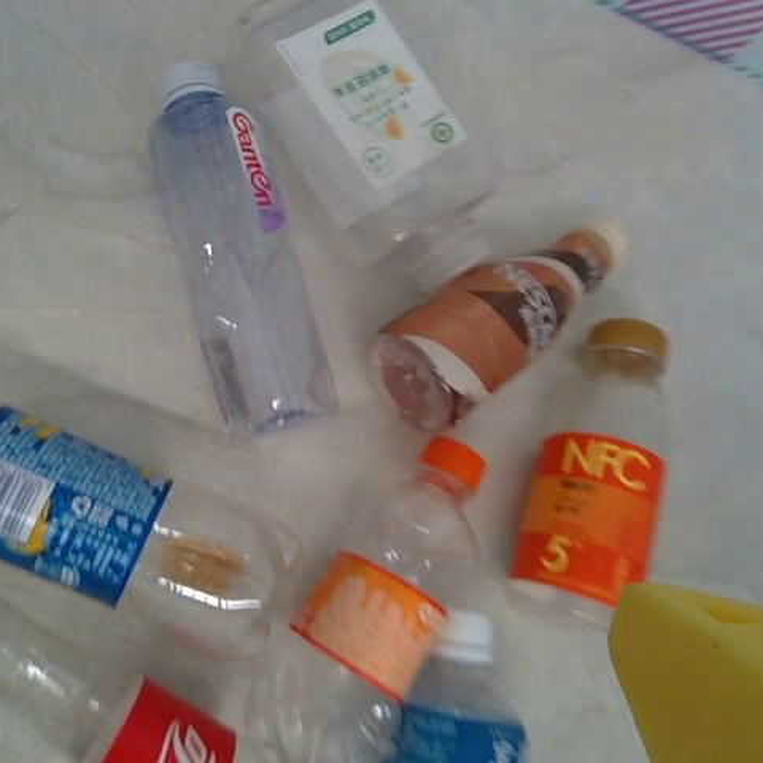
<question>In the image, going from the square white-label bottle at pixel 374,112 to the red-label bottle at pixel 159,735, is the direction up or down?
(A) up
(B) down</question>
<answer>B</answer>
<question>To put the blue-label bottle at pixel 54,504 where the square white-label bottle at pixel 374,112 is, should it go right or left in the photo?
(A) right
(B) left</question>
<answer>A</answer>
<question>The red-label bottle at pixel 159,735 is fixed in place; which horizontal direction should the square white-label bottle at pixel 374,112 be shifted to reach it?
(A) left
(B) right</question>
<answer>A</answer>
